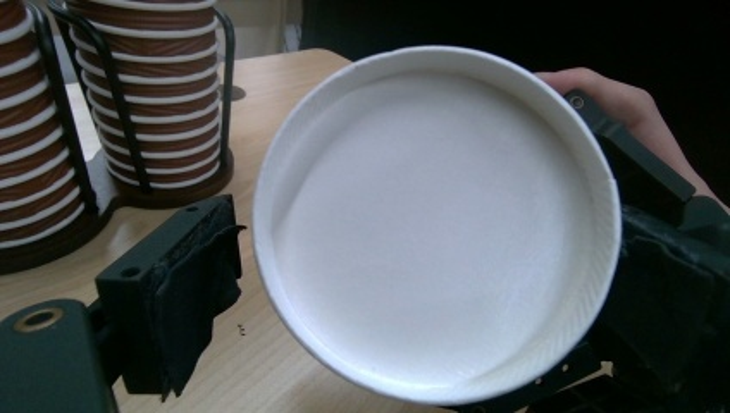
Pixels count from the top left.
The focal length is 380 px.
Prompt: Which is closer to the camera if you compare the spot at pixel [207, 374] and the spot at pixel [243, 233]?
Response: The spot at pixel [207, 374]

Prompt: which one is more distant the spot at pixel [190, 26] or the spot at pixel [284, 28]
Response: The spot at pixel [284, 28]

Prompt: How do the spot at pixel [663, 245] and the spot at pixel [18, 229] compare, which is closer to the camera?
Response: The spot at pixel [663, 245]

